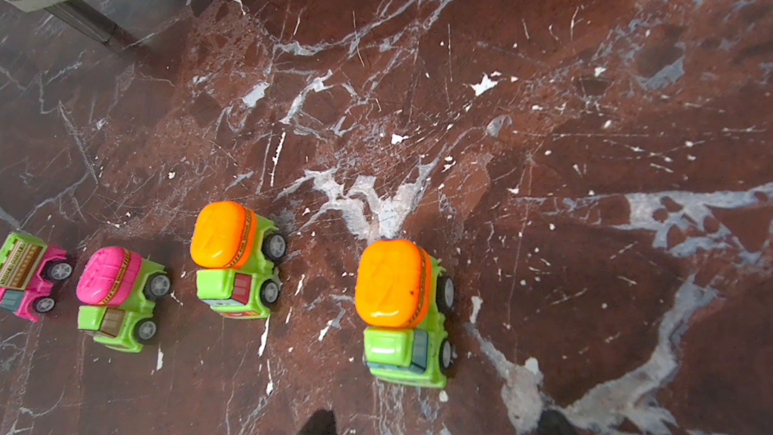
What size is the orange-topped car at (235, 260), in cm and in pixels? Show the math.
True size ~ 5.0 cm
Opposite edges: (227, 316), (244, 207)
Size in the image = sqrt((244 - 227)**2 + (316 - 207)**2) = 110 px
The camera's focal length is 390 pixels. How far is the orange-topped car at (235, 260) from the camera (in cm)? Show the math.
Depth = focal length * true size / size in the image = 390 * 5.0 / 110 = 17.7 cm
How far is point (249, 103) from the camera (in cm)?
25.6
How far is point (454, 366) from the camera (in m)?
0.155
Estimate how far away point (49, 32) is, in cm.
43.0
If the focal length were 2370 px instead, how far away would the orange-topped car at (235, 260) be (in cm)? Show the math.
Depth = focal length * true size / size in the image = 2370 * 5.0 / 110 = 107.7 cm
